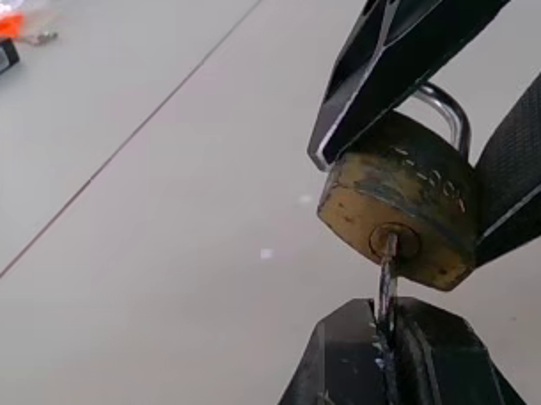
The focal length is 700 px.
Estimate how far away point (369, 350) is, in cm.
7.8
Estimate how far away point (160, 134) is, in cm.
32.1
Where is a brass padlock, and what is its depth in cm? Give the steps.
Position in the image: (401, 180)
Edge pixels: (364, 136), (474, 247)
Size in the image = sqrt((474 - 364)^2 + (247 - 136)^2) = 156 px
True size: about 2.3 cm
Distance from the camera = focal length * true size / size in the image = 700 * 2.3 / 156 = 10.3 cm
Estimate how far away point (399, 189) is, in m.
0.100
